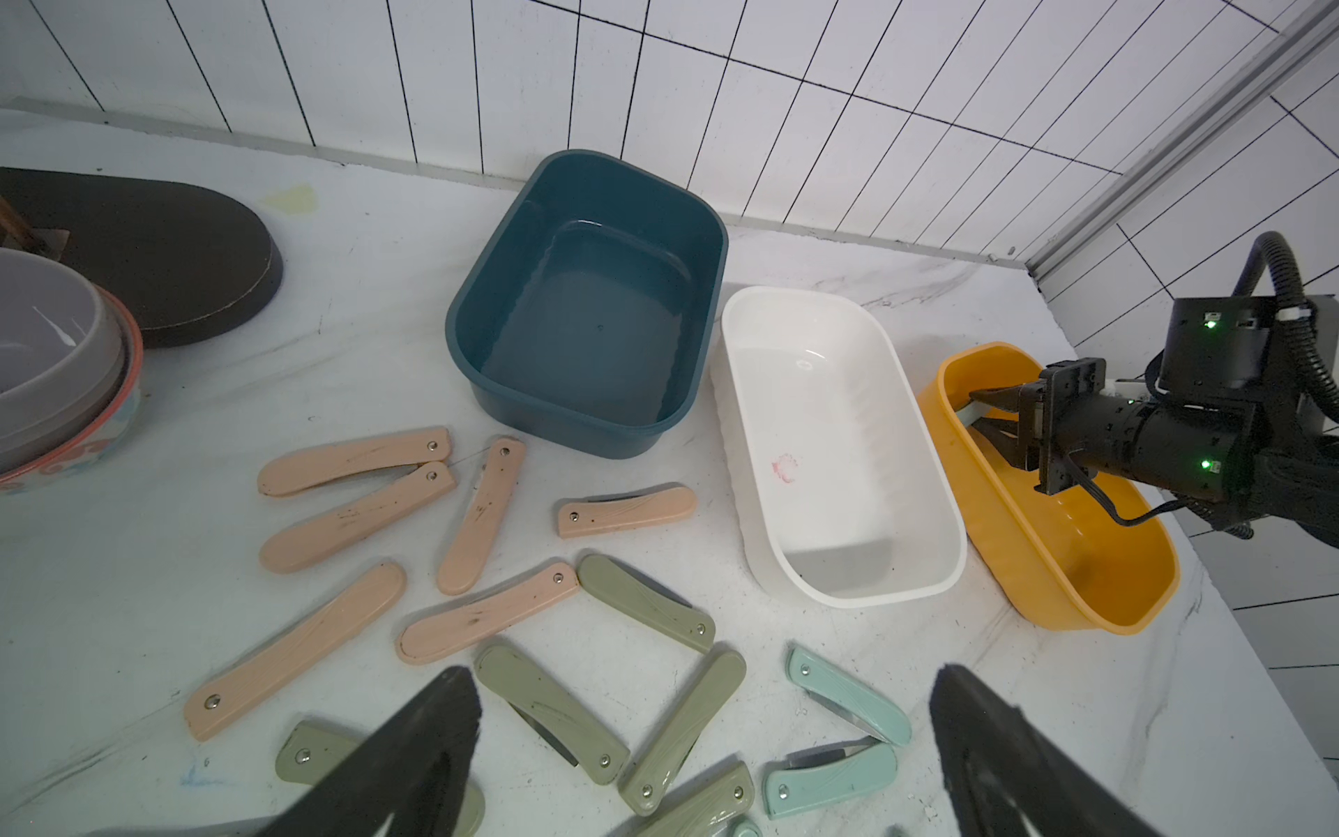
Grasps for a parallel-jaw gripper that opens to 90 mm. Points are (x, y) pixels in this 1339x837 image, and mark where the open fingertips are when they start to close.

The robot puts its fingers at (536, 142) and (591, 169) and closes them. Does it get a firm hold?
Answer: No

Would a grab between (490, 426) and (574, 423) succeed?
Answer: No

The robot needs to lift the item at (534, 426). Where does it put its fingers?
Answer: [[519, 462], [546, 391]]

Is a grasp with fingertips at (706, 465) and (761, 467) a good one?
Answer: Yes

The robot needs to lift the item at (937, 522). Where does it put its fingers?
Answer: [[700, 465], [762, 449]]

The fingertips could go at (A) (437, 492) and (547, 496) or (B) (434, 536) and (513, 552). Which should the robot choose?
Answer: B

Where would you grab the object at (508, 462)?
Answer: [[430, 522], [526, 544]]

